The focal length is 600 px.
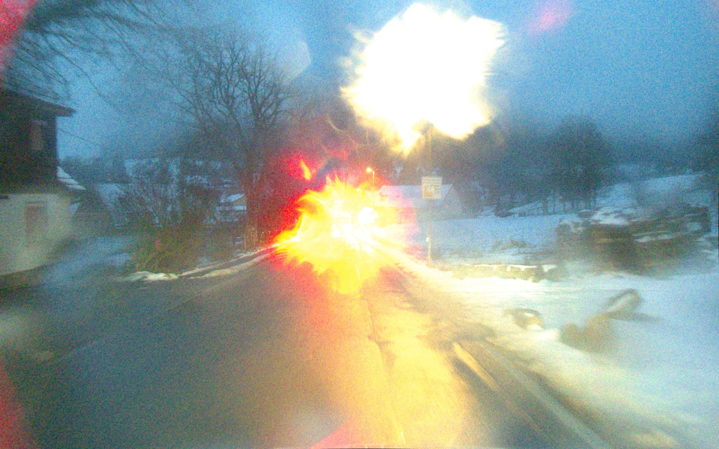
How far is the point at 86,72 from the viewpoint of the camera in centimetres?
1130

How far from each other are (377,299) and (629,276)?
7.58 m

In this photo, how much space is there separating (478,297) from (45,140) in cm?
1509

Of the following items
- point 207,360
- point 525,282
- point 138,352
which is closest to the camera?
point 207,360

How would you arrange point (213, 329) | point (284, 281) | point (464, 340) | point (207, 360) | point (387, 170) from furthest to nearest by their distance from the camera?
point (387, 170) → point (284, 281) → point (213, 329) → point (464, 340) → point (207, 360)

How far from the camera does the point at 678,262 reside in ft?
55.4

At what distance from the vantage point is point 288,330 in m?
8.45

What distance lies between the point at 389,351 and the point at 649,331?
3457 millimetres

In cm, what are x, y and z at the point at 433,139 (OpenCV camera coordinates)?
(234, -269, 2082)

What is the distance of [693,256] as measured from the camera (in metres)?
17.0

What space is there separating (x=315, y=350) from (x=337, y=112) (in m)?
38.2

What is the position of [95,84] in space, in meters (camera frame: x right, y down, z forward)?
(-5.08, -2.45, 11.37)

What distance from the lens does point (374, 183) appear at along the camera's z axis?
237 ft

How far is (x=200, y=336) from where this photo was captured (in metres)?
8.26

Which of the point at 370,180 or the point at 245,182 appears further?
the point at 370,180

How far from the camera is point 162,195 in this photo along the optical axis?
99.6 feet

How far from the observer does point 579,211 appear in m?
28.5

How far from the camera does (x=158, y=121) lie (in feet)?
148

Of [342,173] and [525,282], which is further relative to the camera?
[342,173]

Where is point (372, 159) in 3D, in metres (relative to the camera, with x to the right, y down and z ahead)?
(0.88, -6.95, 72.10)

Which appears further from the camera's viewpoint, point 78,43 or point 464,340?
point 78,43

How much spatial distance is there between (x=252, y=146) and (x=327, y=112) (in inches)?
291

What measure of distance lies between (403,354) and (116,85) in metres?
7.91
